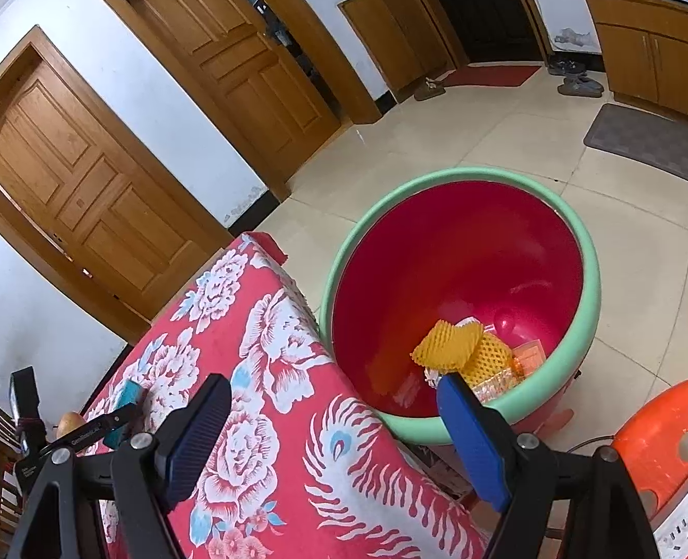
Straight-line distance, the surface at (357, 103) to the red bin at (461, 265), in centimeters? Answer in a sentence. Measured in 3D, the distance from the surface at (357, 103) to the red bin at (461, 265) is 204.4 centimeters.
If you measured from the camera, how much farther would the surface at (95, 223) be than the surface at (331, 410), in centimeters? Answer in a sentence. Relative to the surface at (331, 410), the surface at (95, 223) is further back by 133.2 centimeters.
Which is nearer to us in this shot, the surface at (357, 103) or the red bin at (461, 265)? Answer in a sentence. Between the surface at (357, 103) and the red bin at (461, 265), the one that comes first in depth is the red bin at (461, 265).
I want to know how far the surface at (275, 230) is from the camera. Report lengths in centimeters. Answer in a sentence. The distance between the lens and the surface at (275, 230) is 172.7 centimeters.
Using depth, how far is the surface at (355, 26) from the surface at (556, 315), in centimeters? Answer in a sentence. Between the surface at (355, 26) and the surface at (556, 315), the distance is 223.0 centimeters.
